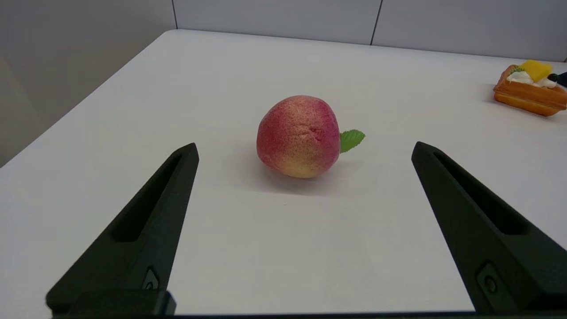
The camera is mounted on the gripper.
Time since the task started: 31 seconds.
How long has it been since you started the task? It has been 31 seconds since the task started.
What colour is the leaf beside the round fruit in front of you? Green
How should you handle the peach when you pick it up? Close the fingers gently around its sides so it is held securely without being squeezed or rolling away.
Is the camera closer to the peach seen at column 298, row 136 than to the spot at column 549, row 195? Yes
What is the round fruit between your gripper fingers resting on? The fruit is resting on a flat white surface.
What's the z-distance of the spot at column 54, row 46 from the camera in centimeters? The scene depth at the spot at column 54, row 46 is 62.8cm.
